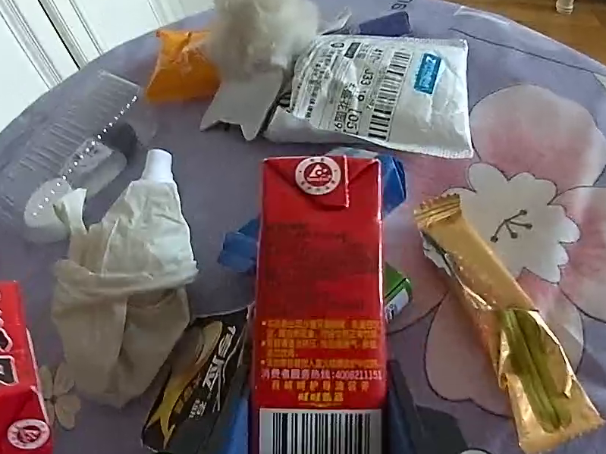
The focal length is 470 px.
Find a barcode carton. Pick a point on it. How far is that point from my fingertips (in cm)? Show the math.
Where the fingertips would meet: pixel (320, 393), depth ≈ 12.9 cm
Barcode carton: pixel (318, 317), depth ≈ 10.3 cm
Ahead = object depth - fingertip depth = 10.3 - 12.9 = -2.6 cm
Right of the fingertips ≈ -0.1 cm
Down from the fingertips ≈ -2.5 cm
Straight-line distance = sqrt(ahead^2 + right^2 + down^2) = sqrt((-2.6)^2 + (-0.1)^2 + (-2.5)^2) = 3.6 cm
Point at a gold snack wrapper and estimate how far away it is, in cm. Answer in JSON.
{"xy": [550, 406], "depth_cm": 13.4}
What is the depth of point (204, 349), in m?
0.177
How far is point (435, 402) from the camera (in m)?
0.154
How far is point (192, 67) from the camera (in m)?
0.257
